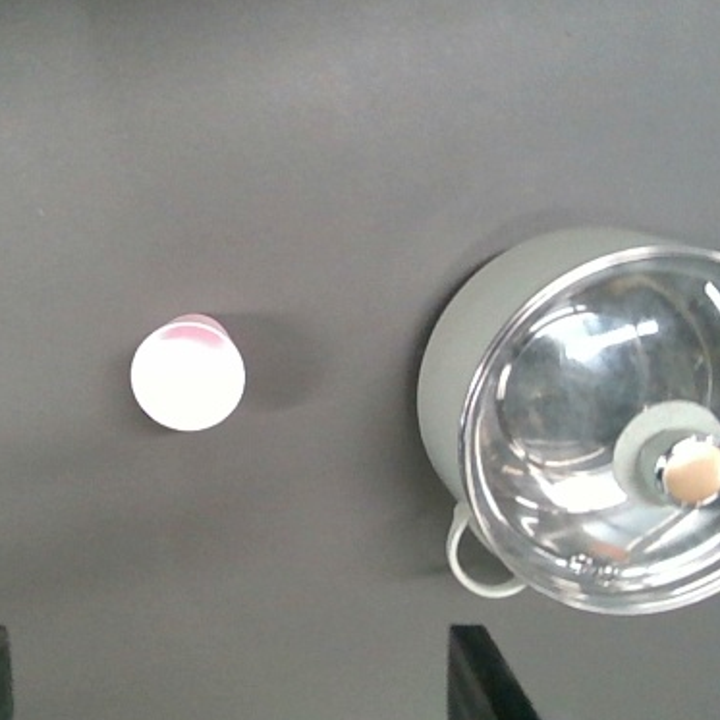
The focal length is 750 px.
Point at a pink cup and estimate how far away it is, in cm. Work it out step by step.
Position in the image: (188, 371)
Opposite edges: (156, 329), (220, 424)
Apparent size = sqrt((220 - 156)**2 + (424 - 329)**2) = 115 px
True size ~ 7.7 cm
Distance = focal length * true size / apparent size = 750 * 7.7 / 115 = 50.2 cm
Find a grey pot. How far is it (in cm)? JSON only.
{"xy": [464, 360], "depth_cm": 49.5}
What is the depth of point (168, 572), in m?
0.64
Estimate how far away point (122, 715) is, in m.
0.68
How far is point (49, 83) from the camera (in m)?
0.54
